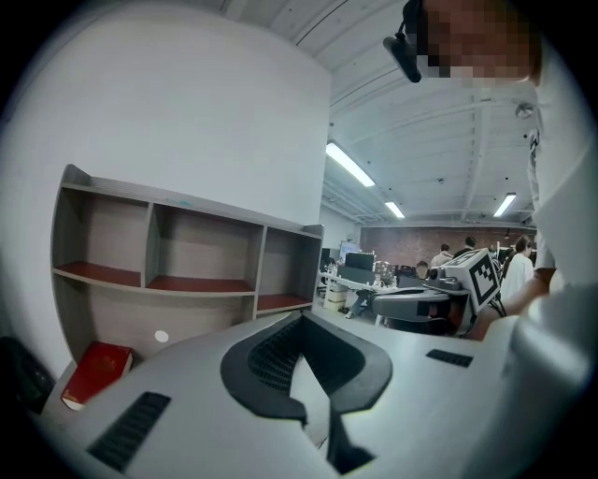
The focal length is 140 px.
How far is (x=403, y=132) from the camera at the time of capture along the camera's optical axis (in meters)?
1.328

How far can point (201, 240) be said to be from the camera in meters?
0.414

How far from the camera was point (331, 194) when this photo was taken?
3.687 m

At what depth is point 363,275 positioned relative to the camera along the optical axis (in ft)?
7.704

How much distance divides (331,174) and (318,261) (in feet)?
9.089

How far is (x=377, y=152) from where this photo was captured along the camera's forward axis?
6.196 ft

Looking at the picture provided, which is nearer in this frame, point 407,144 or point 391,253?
point 407,144

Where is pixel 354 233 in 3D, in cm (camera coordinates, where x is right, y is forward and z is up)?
(214.4, 511.8, 25.2)

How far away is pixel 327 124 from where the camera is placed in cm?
77.9

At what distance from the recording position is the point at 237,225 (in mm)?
488

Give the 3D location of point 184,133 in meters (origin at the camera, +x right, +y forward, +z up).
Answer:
(-0.396, 0.339, 0.373)

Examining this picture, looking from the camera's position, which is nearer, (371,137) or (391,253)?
(371,137)

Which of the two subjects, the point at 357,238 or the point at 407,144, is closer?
the point at 407,144

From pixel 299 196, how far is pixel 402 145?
212.7cm

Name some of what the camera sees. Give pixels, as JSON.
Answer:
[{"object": "red book", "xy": [93, 370]}]

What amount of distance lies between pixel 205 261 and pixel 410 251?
5.353 meters

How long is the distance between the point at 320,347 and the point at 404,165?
9.776ft

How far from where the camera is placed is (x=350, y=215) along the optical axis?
4645mm
